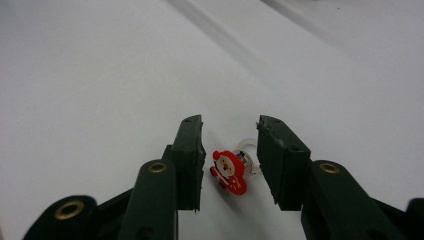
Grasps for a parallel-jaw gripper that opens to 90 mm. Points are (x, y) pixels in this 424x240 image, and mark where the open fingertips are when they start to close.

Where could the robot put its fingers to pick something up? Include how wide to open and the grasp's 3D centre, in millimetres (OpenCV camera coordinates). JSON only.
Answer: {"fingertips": [[194, 155], [274, 180]], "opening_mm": 45, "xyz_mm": [12, 27, 120]}

